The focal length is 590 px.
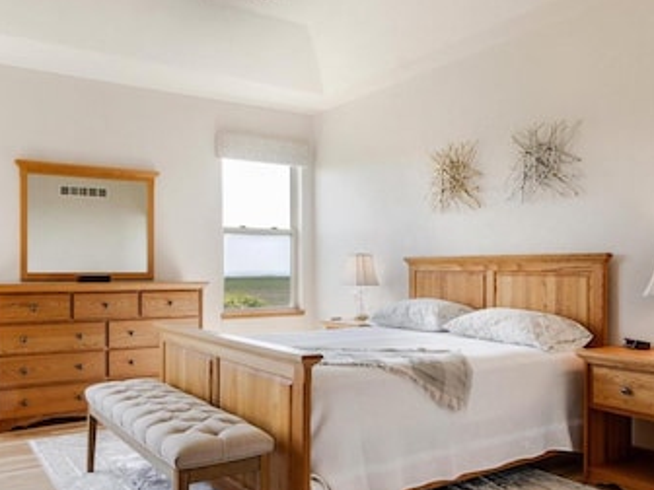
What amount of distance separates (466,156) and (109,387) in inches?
117

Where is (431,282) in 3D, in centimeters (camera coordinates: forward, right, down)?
(471, 81, 31)

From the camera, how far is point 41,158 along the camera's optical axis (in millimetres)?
4596

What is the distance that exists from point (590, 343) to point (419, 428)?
1.50 metres

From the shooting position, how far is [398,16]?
14.5 ft

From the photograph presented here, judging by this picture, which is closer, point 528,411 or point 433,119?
point 528,411

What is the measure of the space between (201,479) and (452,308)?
248 cm

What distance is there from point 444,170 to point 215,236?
215cm

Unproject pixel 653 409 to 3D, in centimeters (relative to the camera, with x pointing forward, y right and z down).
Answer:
(288, 154, 79)

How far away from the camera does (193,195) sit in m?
5.34

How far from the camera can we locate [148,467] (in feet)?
10.5

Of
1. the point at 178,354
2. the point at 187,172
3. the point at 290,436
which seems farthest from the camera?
the point at 187,172

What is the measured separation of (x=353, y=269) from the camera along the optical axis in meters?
5.03

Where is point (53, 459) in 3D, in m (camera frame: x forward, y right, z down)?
(3.32, -1.60, 1.26)

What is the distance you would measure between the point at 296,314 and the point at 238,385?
328 cm

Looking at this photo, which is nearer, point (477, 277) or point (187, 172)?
point (477, 277)

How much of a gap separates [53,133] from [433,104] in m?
3.02

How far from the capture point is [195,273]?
533 cm

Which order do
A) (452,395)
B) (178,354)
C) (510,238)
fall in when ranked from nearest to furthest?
(452,395)
(178,354)
(510,238)

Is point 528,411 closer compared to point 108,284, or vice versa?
point 528,411

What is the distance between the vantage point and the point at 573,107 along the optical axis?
3.85 m

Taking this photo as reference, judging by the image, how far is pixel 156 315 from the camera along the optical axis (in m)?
4.55

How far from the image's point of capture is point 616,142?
11.9 feet
